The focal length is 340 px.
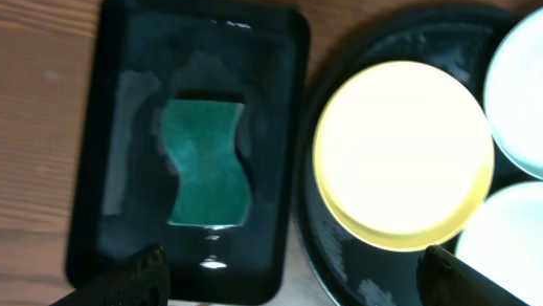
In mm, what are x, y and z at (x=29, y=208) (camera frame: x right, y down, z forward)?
(-227, 52, 336)

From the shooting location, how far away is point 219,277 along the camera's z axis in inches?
13.37

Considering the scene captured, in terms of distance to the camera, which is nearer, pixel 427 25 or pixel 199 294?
pixel 199 294

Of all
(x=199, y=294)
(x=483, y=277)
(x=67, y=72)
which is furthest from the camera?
(x=67, y=72)

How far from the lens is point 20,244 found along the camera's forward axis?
0.335 m

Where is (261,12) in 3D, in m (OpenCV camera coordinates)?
(-0.009, -0.132, 0.316)

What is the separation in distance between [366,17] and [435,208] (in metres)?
0.214

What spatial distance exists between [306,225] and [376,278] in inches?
3.72

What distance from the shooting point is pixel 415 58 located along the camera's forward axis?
34.7 centimetres

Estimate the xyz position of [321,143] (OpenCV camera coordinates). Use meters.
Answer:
(0.050, -0.010, 0.332)

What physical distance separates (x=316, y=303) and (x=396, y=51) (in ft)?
0.897

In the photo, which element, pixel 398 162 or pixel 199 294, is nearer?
pixel 199 294

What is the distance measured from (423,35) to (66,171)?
1.259 feet

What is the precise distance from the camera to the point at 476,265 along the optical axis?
347 millimetres

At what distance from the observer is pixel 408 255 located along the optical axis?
350mm

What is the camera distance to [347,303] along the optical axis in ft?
1.116

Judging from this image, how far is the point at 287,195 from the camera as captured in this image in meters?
0.343

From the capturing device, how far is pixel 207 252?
0.342m

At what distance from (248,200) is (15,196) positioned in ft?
0.723

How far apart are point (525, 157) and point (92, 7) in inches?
18.63

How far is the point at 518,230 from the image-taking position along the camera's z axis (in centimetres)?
34.9

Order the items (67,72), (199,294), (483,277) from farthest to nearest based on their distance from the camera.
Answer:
(67,72) → (199,294) → (483,277)

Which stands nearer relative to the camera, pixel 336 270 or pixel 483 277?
pixel 483 277
